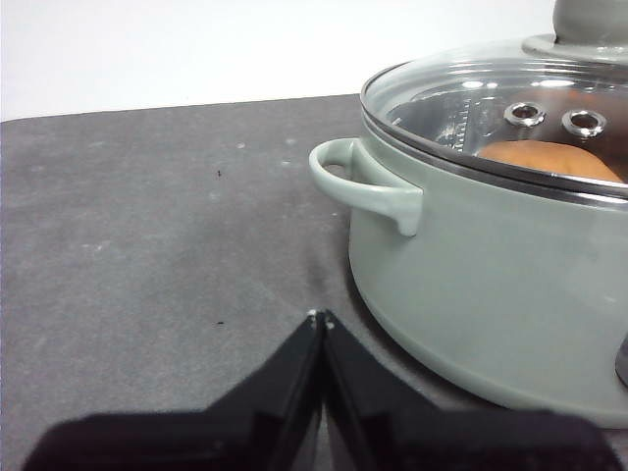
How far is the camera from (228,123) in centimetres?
64.7

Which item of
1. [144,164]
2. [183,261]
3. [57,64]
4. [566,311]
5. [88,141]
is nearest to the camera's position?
[566,311]

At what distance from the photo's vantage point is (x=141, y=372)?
0.901ft

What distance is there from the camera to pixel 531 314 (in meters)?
0.195

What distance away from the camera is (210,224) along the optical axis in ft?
1.365

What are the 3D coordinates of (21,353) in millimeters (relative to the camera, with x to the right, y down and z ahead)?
(-192, 75, 286)

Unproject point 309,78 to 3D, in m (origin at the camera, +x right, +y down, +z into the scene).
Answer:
(-0.020, -0.265, 0.746)

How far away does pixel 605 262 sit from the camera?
172 mm

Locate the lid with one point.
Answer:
[491, 108]

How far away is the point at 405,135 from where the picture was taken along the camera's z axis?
0.204 m

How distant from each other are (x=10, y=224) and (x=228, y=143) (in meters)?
0.261

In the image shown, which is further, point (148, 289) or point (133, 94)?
point (133, 94)

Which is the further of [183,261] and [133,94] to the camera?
[133,94]

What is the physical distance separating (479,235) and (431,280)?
3.8 centimetres

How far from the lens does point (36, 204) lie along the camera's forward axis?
45.0 cm

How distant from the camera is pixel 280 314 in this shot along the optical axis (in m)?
0.316

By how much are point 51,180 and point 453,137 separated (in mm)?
431

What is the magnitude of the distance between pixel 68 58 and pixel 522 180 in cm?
70.1

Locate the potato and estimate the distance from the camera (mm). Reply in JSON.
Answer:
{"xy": [549, 159], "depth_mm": 268}
